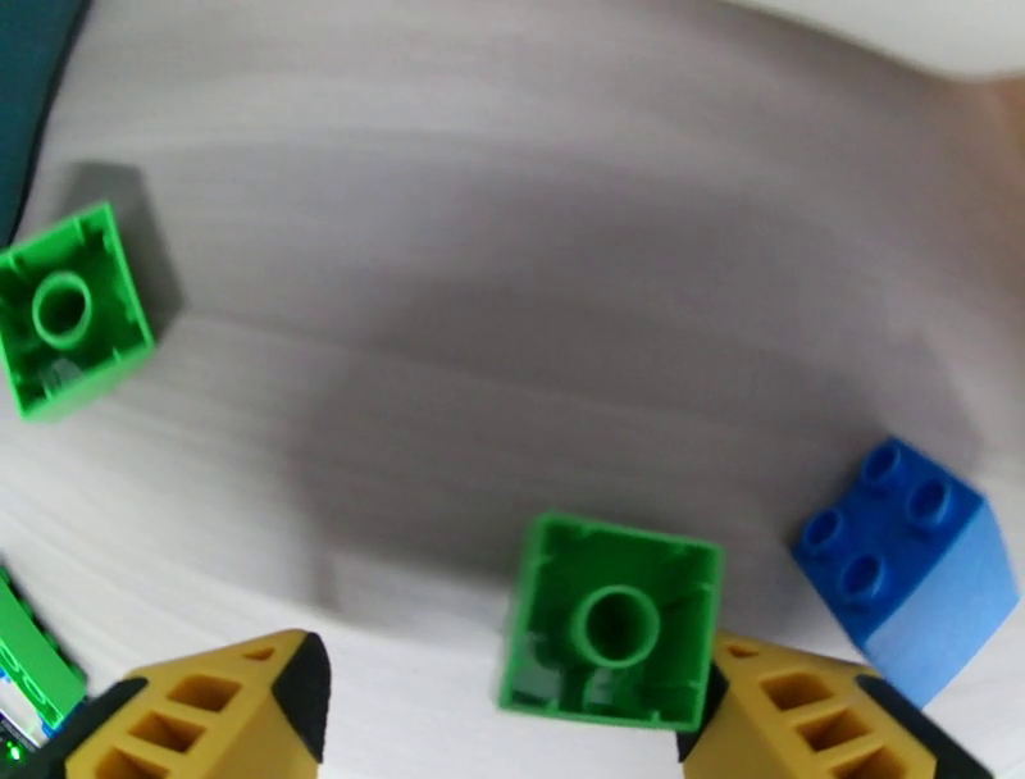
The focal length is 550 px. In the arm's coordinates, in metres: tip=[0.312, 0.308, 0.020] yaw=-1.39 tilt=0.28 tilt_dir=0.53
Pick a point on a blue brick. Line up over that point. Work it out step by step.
Blue brick: pixel (910, 569)
Going straight down, the gripper lands at: (525, 636)
Gap right in the image ~ 0.060 m
Gap up in the image ~ 0.029 m
Image right, in the arm's axes = (cos(yaw), sin(yaw)) = (cos(-1.39), sin(-1.39)) = (0.180, -0.984)
Image up, in the arm's axes = (-sin(yaw), cos(yaw)) = (0.984, 0.180)
Move = gap right * image right + gap up * image up = 0.060 * (0.180, -0.984) + 0.029 * (0.984, 0.180) = (0.039, -0.054) m
Goal = tip + move = (0.312, 0.308) + (0.039, -0.054) = (0.351, 0.254) m
Distance to move = sqrt(0.039**2 + (-0.054)**2) = 0.067 m
Lined up before the move (within 0.02 m)? 0.067 >= 0.02, so no
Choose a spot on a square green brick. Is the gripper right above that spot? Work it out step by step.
Square green brick: pixel (614, 628)
Going straight down, the gripper lands at: (525, 636)
Gap right in the image ~ 0.015 m
Gap up in the image ~ 0.016 m
Image right, in the arm's axes = (cos(yaw), sin(yaw)) = (cos(-1.39), sin(-1.39)) = (0.180, -0.984)
Image up, in the arm's axes = (-sin(yaw), cos(yaw)) = (0.984, 0.180)
Move = gap right * image right + gap up * image up = 0.015 * (0.180, -0.984) + 0.016 * (0.984, 0.180) = (0.018, -0.012) m
Goal = tip + move = (0.312, 0.308) + (0.018, -0.012) = (0.330, 0.296) m
Distance to move = sqrt(0.018**2 + (-0.012)**2) = 0.022 m
Lined up (within 0.02 m)? 0.022 >= 0.02, so no
